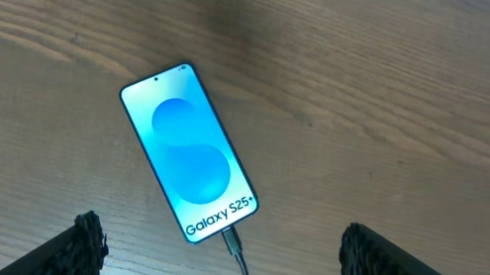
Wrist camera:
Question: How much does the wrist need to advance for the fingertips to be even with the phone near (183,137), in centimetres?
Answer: 19.6

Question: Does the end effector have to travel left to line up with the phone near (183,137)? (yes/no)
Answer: Yes

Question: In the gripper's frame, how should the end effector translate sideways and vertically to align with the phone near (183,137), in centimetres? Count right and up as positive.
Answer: (-3.6, -6.8)

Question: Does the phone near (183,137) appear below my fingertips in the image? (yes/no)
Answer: No

